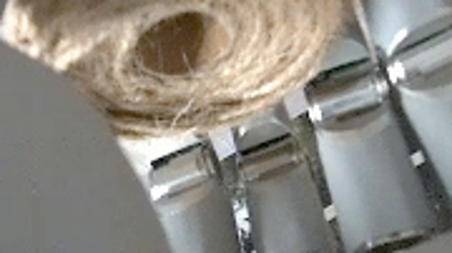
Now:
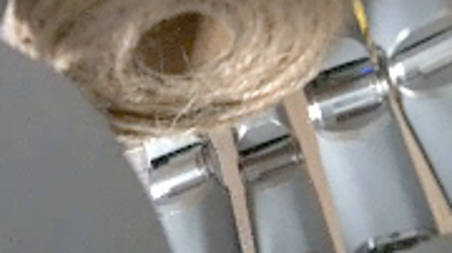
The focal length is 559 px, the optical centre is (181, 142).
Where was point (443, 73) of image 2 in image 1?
moved
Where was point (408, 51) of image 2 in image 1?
moved
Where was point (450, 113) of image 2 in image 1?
moved
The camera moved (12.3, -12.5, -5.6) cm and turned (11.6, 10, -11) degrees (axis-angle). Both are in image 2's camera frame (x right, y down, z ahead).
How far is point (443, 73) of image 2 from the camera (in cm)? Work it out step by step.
Same point in image 1: it moved, so can't triangulate
Estimated depth ≈ 10.1 cm
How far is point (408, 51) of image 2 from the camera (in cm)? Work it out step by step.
Same point in image 1: it moved, so can't triangulate
Estimated depth ≈ 10.4 cm
